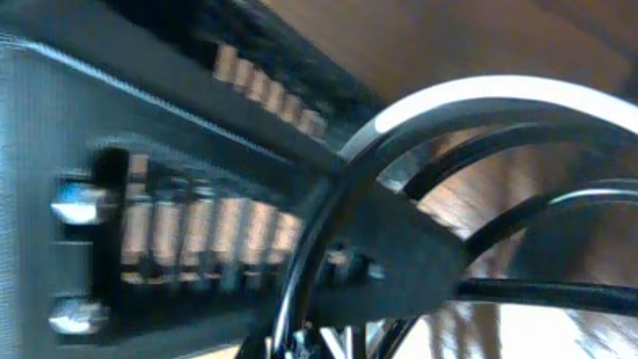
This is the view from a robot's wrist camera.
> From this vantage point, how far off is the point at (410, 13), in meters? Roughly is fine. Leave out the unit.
0.14
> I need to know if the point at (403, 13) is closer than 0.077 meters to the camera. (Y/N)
N.
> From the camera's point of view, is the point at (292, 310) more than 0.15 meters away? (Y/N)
N.
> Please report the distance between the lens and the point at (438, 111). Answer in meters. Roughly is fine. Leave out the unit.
0.11
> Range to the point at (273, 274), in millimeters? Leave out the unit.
95
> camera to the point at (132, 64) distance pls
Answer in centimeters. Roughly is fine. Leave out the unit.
7
